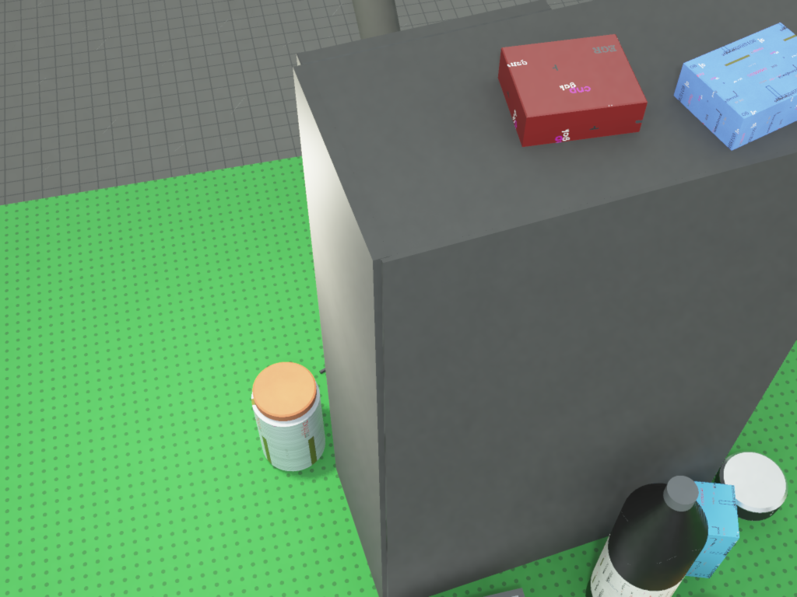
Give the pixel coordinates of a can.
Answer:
(754, 484)

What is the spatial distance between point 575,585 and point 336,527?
0.994 ft

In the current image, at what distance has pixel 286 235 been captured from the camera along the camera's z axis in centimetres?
152.8

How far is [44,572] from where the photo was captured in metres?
1.216

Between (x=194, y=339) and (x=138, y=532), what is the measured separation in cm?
29.3

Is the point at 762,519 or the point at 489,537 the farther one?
the point at 762,519

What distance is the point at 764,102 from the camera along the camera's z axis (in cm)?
67.7

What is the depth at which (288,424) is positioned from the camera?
1191mm

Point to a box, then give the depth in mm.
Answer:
(744,86), 686 mm

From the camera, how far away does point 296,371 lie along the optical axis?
1.213 meters

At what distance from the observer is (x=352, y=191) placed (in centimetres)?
67.0

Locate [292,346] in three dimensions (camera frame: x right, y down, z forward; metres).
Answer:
(-0.151, 0.068, 1.409)

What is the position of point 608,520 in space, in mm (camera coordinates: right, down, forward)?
(253, 268, 1196)

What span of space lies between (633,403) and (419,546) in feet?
0.924

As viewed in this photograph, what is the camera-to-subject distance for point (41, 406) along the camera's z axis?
1.351 meters

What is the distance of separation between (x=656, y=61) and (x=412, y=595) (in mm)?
703

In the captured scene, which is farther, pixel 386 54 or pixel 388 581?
pixel 388 581

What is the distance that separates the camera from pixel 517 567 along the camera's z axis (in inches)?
48.10

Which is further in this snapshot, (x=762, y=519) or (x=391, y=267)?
(x=762, y=519)
